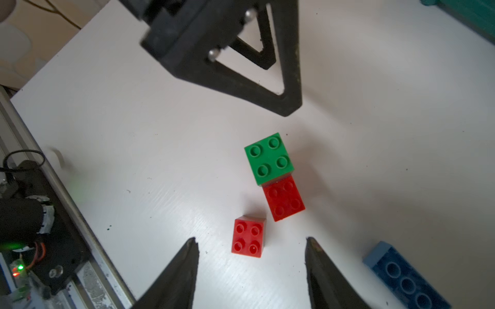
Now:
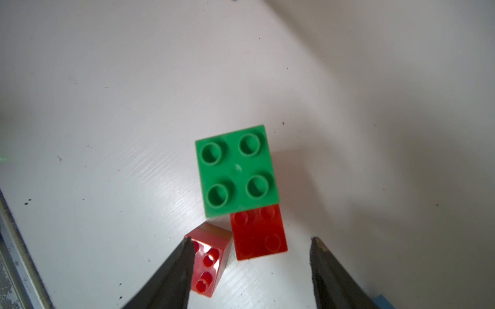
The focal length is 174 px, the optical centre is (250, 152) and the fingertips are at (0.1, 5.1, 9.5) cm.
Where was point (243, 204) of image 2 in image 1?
[276, 173]
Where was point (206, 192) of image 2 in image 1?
[256, 170]
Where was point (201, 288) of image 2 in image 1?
[253, 250]
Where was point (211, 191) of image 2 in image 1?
[259, 169]
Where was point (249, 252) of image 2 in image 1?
[282, 212]
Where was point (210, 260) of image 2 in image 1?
[256, 231]
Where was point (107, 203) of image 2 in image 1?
[169, 216]
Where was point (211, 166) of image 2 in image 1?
[255, 157]
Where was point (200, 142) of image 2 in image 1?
[247, 147]
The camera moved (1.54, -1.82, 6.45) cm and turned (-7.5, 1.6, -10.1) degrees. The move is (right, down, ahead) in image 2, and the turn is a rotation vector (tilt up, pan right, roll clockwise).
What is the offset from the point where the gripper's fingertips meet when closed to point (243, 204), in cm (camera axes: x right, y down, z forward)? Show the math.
Same point in image 1: (276, 173)
Lens distortion: small
With the camera's turn undone = (276, 173) rotated by (7.5, -1.6, 10.1) degrees = (269, 154)
Parallax in y = 154 - 204 = -50 px
Pixels from centre = 154 - 152 = 2 px
Depth = (focal length * move down - pixels from centre * move ahead) / parallax = (174 * (-1.82) - 2 * 6.45) / (-50) = (-316.68 - 12.9) / (-50) = -329.58 / (-50) = 6.6 cm
Right of the camera ~ -0.3 cm
Down from the camera ~ 1.8 cm
Offset = (right, down, depth) - fingertips = (-0.3, 1.8, 6.6) - (0.1, 5.1, 9.5) = (-0.4, -3.3, -2.9) cm
Is that point where the fingertips would close? no
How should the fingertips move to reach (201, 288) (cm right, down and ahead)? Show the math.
Same point in image 1: (253, 250)
Lens distortion: small
With the camera's turn undone = (253, 250) rotated by (7.5, -1.6, 10.1) degrees = (234, 221)
Parallax in y = 221 - 288 = -67 px
Pixels from centre = 221 - 152 = 69 px
Depth = (focal length * move down - pixels from centre * move ahead) / parallax = (174 * (-1.82) - 69 * 6.45) / (-67) = (-316.68 - 445.05) / (-67) = -761.73 / (-67) = 11.4 cm
Right of the camera ~ -3.2 cm
Down from the camera ~ 8.4 cm
Offset = (right, down, depth) - fingertips = (-3.2, 8.4, 11.4) - (0.1, 5.1, 9.5) = (-3.3, 3.3, 1.9) cm
Is that point where the fingertips would close? no
